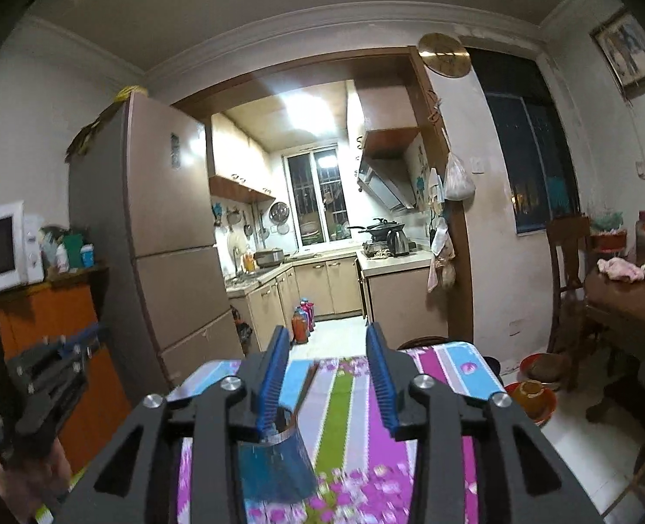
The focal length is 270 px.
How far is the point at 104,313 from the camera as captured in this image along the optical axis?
84.9 centimetres

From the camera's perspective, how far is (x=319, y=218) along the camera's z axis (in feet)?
11.899

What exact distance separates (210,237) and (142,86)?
1.458m

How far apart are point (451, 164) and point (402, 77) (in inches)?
31.44

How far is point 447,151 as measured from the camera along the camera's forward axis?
1240 millimetres

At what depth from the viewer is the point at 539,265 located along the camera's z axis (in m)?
1.255

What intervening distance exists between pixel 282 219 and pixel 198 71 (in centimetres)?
237.0

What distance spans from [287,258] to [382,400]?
3.325m

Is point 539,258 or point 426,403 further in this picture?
point 539,258

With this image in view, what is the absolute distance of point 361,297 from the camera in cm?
309.3

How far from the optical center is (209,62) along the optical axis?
1292mm

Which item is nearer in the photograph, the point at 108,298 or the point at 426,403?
the point at 426,403

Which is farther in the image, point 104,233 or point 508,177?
point 508,177

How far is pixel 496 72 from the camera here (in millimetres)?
1200

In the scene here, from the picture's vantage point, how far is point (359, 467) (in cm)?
29.9

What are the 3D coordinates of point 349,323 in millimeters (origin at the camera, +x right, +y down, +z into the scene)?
(305, 705, 2967)

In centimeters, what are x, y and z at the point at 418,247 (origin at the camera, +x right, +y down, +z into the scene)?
(84.6, -13.4, 225.0)

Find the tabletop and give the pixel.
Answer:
(391,445)
